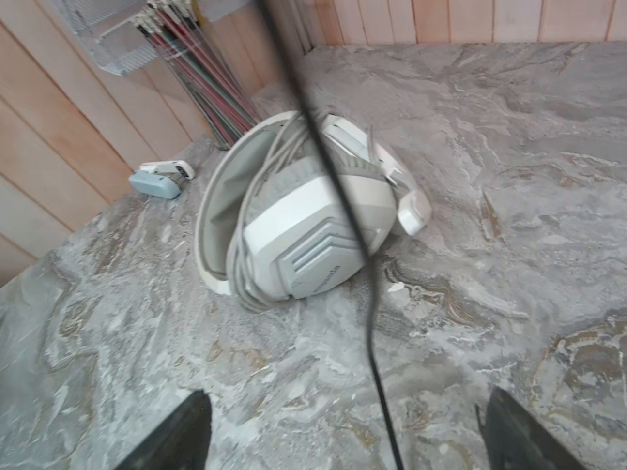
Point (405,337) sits 219 mm from the camera.
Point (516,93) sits 332 mm from the camera.
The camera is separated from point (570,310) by 186 mm.
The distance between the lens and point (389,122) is 393 mm.
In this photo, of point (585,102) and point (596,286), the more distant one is point (585,102).
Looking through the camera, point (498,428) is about 90 mm away.
